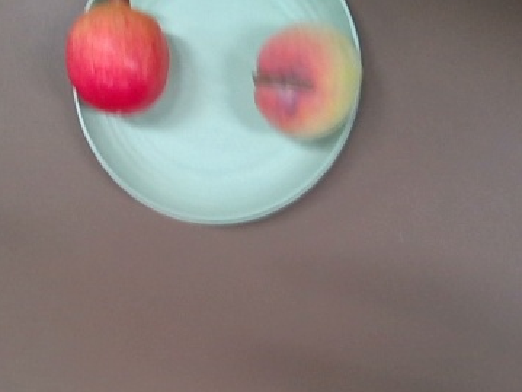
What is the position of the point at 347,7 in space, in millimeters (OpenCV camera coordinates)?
(64, -140, 443)

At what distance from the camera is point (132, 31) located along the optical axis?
0.397 metres

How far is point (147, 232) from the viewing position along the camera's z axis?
48.9 centimetres

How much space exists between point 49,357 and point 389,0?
426 mm

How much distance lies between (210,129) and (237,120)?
0.024 meters

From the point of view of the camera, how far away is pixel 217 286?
0.492m

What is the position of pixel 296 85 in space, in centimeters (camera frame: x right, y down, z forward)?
(2.4, -7.7, 41.1)

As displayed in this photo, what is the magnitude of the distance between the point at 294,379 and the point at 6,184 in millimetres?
311

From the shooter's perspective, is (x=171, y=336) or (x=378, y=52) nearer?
(x=378, y=52)

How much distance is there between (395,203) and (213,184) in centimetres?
15.3

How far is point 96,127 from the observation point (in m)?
0.463

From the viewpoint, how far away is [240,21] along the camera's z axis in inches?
18.24

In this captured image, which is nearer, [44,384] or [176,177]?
[176,177]

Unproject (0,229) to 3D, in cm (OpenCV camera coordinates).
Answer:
(-23.5, 3.0, 49.3)

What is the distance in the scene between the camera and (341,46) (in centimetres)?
41.5

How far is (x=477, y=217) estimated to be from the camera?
1.567ft

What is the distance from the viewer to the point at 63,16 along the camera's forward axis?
472 millimetres

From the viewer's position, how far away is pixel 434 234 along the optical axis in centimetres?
48.0

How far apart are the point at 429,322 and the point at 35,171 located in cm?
36.8

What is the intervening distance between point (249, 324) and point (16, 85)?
0.288 metres
